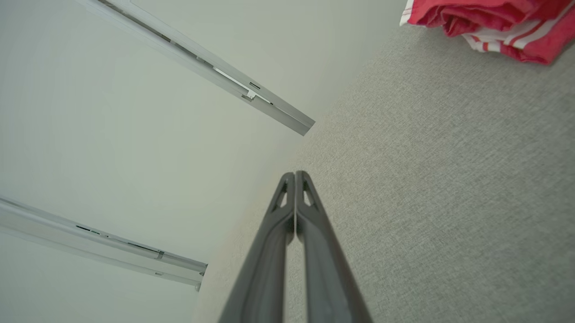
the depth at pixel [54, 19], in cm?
59
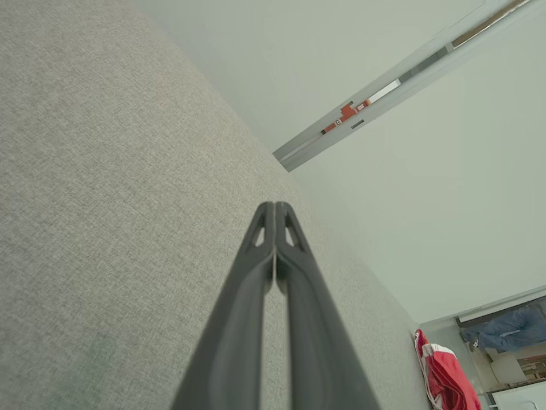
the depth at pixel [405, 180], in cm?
81
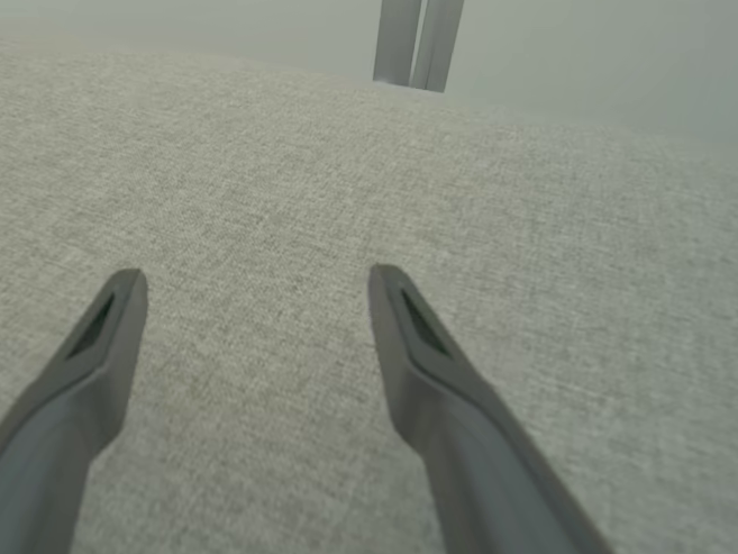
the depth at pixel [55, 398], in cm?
7
